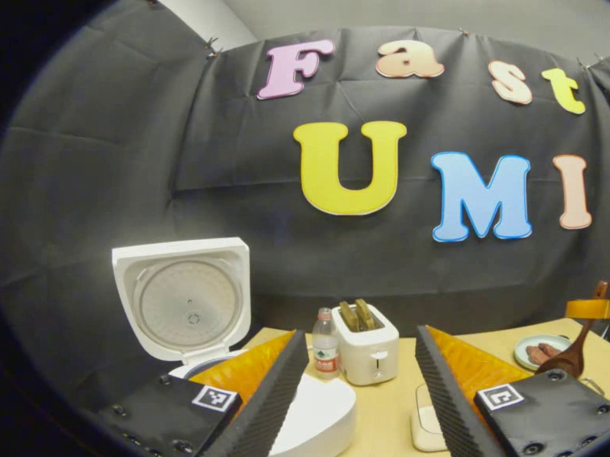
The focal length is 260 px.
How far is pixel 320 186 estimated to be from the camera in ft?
2.604

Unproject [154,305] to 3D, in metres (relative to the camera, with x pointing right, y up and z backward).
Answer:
(-0.274, -0.149, -0.367)

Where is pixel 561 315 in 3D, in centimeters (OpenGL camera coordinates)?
(103.6, -44.1, -56.7)

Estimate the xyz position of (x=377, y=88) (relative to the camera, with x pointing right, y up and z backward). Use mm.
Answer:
(224, 560, -726)

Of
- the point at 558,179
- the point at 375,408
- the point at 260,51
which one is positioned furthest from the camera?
the point at 260,51

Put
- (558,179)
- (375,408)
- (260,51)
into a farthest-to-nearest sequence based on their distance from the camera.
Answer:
1. (260,51)
2. (558,179)
3. (375,408)

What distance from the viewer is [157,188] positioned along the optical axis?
84.7cm

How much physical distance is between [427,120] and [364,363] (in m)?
0.852

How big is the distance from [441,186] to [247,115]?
758mm

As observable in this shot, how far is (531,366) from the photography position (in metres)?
0.368

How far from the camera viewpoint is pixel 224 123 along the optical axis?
2.887 feet

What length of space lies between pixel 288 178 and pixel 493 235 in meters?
0.725

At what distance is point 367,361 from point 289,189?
628 mm

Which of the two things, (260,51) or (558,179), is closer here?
(558,179)

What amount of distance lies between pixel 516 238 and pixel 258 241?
2.968 feet

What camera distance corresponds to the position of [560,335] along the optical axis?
44.9cm

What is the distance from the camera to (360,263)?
78.8cm

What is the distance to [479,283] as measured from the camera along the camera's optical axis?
68.1 centimetres

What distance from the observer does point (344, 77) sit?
0.754 metres

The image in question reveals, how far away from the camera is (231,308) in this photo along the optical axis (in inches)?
19.71

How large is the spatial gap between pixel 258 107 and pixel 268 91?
87 mm

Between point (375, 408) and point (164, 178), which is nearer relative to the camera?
point (375, 408)

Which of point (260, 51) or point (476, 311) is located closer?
point (476, 311)
